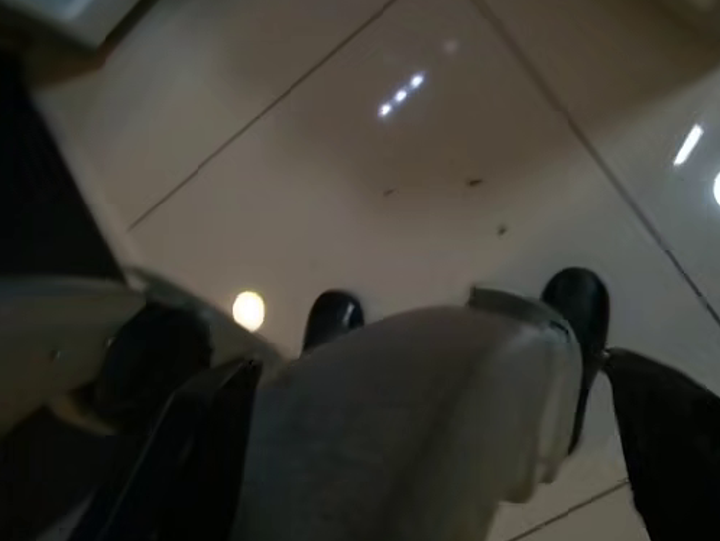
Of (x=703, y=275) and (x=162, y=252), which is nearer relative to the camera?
(x=703, y=275)

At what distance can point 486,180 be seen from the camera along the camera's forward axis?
0.611 m

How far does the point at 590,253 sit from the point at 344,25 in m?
0.384

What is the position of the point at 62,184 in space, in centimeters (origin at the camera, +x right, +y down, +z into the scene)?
(-41.6, -12.2, 83.5)

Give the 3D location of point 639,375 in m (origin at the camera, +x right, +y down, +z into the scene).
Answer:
(0.047, 0.018, 0.096)

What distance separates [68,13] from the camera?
0.749 meters

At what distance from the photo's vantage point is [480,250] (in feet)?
2.009

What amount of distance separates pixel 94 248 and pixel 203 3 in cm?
35.8

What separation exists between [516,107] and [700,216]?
8.19 inches

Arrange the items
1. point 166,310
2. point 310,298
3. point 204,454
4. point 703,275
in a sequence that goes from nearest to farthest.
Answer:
1. point 204,454
2. point 166,310
3. point 703,275
4. point 310,298

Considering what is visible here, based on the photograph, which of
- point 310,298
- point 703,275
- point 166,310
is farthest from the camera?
point 310,298

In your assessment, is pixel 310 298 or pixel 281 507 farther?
pixel 310 298

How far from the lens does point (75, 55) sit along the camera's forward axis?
2.779 feet

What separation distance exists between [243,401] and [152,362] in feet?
0.892

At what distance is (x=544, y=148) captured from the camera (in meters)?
0.589

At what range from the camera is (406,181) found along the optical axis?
2.116ft

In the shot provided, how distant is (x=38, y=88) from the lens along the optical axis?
2.844 feet

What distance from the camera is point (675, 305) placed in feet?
1.777

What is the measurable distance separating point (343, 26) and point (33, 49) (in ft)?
1.636

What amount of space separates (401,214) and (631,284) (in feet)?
0.813

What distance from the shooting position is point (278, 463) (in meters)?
0.111

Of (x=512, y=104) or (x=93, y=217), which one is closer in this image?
(x=512, y=104)

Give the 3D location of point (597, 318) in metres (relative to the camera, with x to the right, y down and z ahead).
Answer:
(0.228, 0.046, 0.547)
